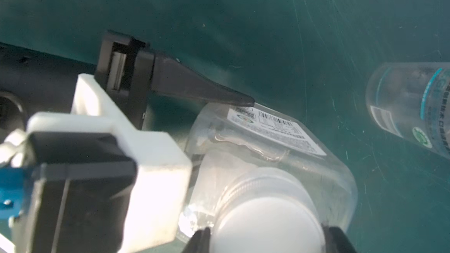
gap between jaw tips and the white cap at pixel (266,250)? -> 1.1 centimeters
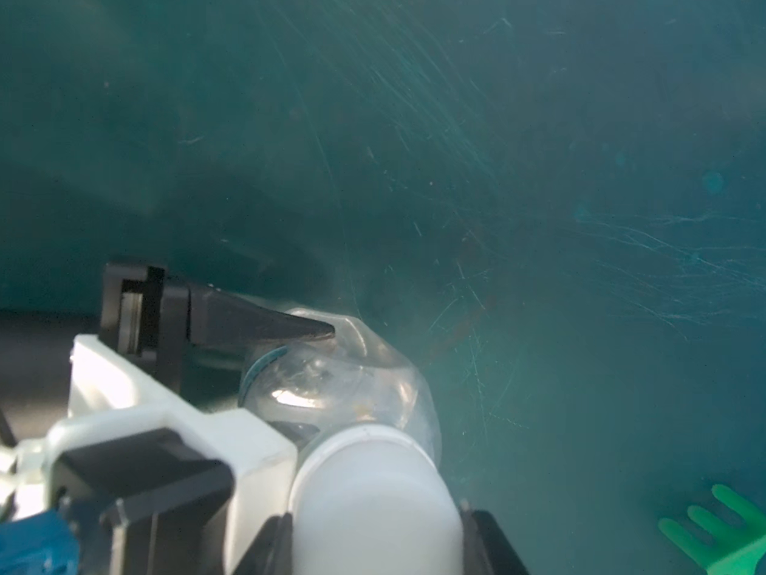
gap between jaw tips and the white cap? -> 0.9 centimeters
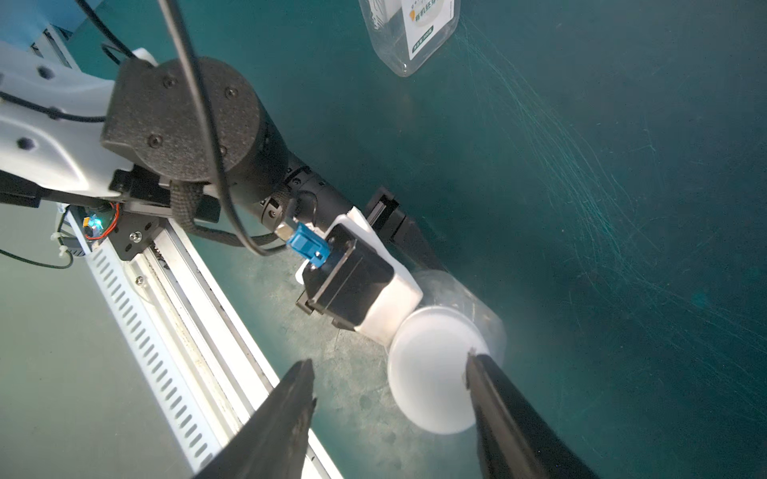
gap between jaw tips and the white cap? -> 2.5 centimeters
